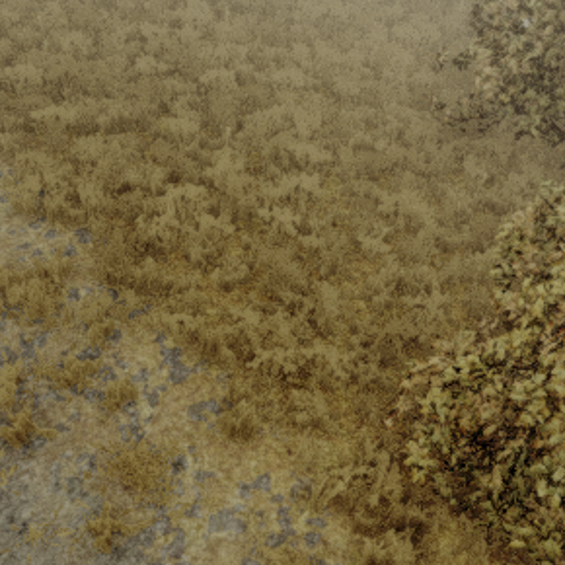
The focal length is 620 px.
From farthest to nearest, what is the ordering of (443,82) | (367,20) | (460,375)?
(367,20)
(443,82)
(460,375)

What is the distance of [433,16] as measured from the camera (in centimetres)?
1285

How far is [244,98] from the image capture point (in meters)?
10.2

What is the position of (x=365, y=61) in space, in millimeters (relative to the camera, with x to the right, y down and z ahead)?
(1653, -4320, 11727)

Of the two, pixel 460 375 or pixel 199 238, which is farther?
pixel 199 238

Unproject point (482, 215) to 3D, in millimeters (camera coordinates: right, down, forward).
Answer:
(2921, -990, 8649)

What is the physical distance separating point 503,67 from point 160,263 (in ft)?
17.5

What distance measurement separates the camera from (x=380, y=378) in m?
6.90

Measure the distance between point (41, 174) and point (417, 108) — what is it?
247 inches

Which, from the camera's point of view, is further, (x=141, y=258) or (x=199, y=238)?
(x=199, y=238)

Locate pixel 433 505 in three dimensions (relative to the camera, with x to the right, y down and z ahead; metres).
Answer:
(1.44, 2.06, 5.82)

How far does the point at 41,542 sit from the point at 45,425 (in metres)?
1.12

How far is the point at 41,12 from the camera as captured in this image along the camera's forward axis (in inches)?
462

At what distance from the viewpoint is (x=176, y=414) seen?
21.7 ft

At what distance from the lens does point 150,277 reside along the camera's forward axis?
24.3 feet

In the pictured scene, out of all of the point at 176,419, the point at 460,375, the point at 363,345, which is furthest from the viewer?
the point at 363,345

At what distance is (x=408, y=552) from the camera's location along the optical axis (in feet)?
17.9

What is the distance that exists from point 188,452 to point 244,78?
7.06 m

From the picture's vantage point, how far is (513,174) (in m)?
9.43

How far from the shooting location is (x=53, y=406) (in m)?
6.65

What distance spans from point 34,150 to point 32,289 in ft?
8.31

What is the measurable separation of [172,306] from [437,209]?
385cm

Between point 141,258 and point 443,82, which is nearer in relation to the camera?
point 141,258
